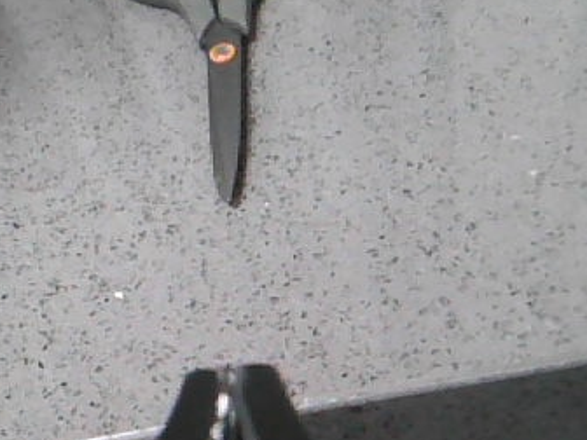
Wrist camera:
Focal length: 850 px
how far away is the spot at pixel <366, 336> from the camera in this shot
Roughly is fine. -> about 26 centimeters
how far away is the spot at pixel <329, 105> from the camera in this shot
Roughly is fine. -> about 33 centimeters
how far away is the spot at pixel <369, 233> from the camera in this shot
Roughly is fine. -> about 28 centimeters
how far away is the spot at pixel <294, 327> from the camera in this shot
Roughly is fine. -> about 26 centimeters
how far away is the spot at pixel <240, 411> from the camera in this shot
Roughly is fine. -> about 10 centimeters
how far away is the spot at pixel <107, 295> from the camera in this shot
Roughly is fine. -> about 28 centimeters
